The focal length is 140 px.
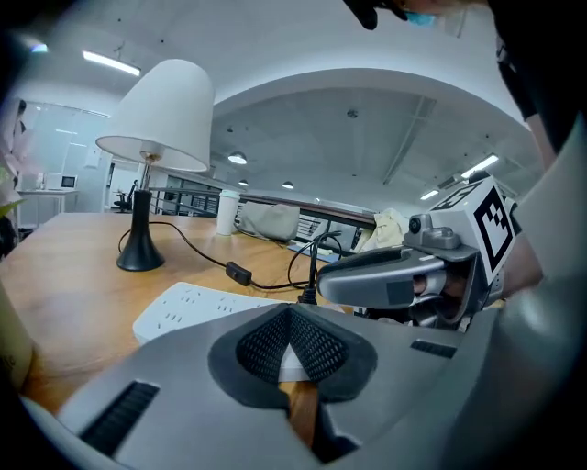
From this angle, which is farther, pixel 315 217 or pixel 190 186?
pixel 190 186

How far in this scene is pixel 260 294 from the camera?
0.711ft

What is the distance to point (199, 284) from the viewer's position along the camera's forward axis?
0.195 meters

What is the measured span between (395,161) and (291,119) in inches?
119.15

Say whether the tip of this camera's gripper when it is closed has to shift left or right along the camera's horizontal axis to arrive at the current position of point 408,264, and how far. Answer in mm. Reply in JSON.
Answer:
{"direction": "right", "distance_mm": 80}

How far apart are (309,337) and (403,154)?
448.6 cm

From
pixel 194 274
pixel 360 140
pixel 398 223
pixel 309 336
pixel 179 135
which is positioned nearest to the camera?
pixel 309 336

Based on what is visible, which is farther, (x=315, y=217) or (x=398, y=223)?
(x=315, y=217)

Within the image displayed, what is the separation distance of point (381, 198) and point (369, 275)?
19.645 ft

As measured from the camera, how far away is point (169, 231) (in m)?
0.403

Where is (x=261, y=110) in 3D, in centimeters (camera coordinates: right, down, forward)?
(-67.7, -285.0, 248.2)

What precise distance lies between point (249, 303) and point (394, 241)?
675 millimetres

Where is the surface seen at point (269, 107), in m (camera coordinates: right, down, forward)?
(-0.490, -2.801, 2.373)

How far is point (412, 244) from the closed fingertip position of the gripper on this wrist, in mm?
130

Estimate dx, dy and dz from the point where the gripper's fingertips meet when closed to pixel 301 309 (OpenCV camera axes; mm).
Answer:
(-1, 0, -17)

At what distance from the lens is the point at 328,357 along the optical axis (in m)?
0.061

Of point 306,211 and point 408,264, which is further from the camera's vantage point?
point 306,211

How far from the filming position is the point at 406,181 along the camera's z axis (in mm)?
3900

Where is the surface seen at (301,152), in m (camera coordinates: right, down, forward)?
(0.310, -2.638, 4.021)

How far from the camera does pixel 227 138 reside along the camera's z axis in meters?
3.658

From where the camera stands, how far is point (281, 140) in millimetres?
3595

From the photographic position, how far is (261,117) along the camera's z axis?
2.688 m

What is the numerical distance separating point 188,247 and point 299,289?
1.032 feet

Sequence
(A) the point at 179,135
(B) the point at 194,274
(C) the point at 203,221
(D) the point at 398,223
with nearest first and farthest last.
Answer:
(A) the point at 179,135 → (B) the point at 194,274 → (D) the point at 398,223 → (C) the point at 203,221

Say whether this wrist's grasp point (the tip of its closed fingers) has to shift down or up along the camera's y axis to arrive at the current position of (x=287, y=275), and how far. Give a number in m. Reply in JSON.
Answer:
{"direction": "down", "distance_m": 0.042}

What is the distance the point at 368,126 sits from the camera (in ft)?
7.494

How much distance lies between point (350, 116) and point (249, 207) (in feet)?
8.267
